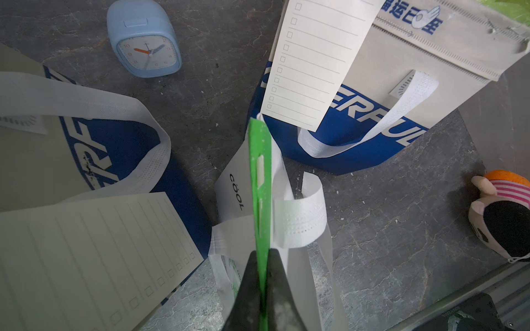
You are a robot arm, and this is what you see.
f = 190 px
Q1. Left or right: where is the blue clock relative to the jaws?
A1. left

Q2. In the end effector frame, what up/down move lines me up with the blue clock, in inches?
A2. up by 4.5

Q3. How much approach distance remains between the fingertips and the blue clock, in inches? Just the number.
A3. 10.5

